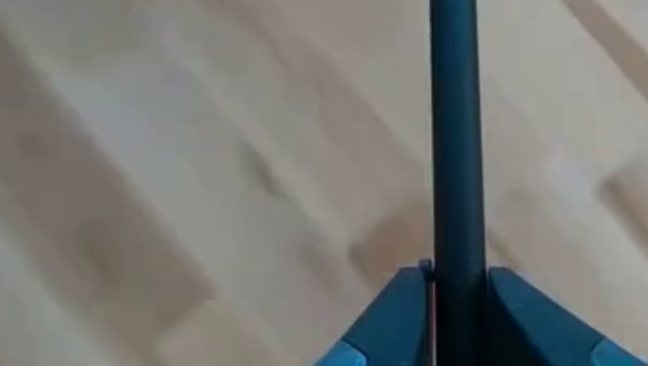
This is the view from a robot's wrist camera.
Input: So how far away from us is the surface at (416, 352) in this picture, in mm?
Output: 72 mm.
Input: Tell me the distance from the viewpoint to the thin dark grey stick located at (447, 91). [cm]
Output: 10.2 cm.
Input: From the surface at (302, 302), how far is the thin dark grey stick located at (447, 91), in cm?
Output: 12.7 cm.
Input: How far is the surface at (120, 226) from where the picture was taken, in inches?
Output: 8.5 in.
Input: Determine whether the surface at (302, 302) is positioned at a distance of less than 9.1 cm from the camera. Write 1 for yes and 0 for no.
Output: 0
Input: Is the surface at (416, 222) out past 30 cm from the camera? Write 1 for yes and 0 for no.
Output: 0
